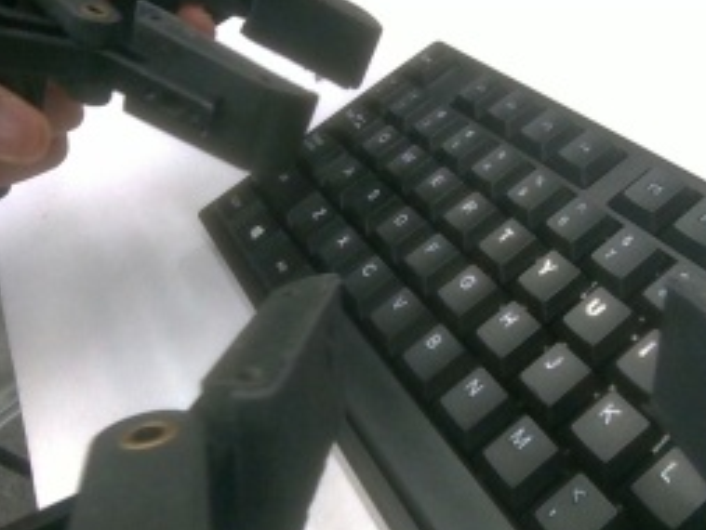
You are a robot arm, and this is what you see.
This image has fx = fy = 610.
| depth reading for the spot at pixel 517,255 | 17.2 centimetres. |
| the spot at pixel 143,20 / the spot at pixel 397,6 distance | 22.9 centimetres. |
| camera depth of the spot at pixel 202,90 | 14.1 centimetres. |
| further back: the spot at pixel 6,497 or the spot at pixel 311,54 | The spot at pixel 6,497. |
